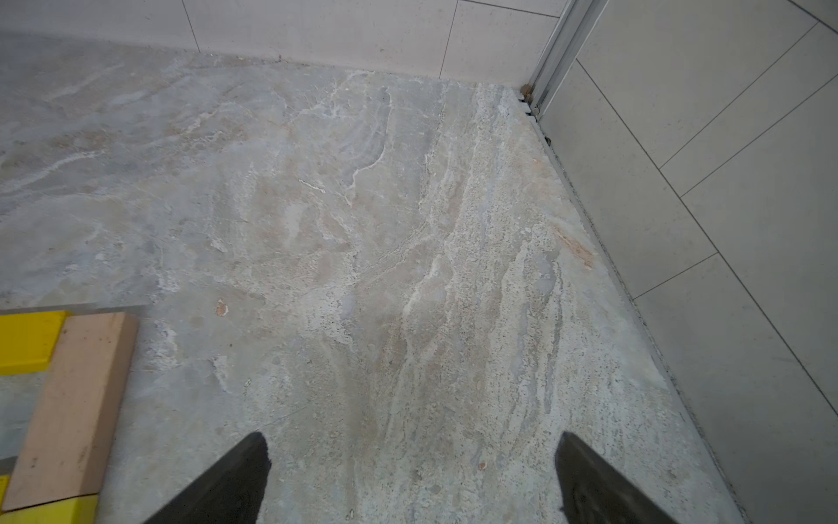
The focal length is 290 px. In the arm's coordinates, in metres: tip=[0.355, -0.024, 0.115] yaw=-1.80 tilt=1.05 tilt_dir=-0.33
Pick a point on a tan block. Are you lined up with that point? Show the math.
Tan block: pixel (62, 459)
Where the gripper would land if it went straight down: (379, 464)
Error right in the image ≈ -0.163 m
Error up in the image ≈ -0.001 m
Image right, in the arm's axes = (cos(yaw), sin(yaw)) = (cos(-1.80), sin(-1.80)) = (-0.227, -0.974)
Image up, in the arm's axes = (-sin(yaw), cos(yaw)) = (0.974, -0.227)
Move = error right × image right + error up × image up = -0.163 × (-0.227, -0.974) + (-0.001) × (0.974, -0.227) = (0.036, 0.159) m
New position = tip + move = (0.355, -0.024) + (0.036, 0.159) = (0.391, 0.135) m
Length of the move = √(0.036² + 0.159²) = 0.163 m
Lined up (within 0.02 m)? 0.163 ≥ 0.02, so no
